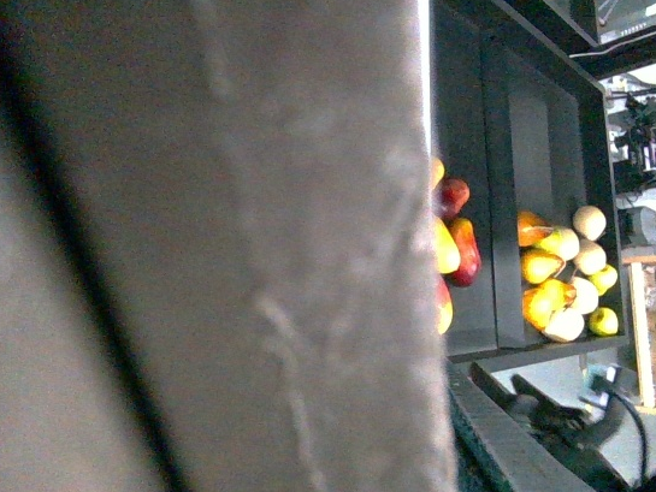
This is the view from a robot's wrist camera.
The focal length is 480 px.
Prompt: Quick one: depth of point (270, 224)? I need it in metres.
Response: 0.064 metres.

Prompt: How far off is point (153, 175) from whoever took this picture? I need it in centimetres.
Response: 6.3 centimetres.

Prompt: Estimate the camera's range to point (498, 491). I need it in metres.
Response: 0.066 metres.

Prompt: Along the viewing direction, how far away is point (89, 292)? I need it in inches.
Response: 2.7 inches.

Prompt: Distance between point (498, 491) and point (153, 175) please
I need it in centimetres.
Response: 6.4 centimetres.

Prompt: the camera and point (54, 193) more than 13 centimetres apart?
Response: No.

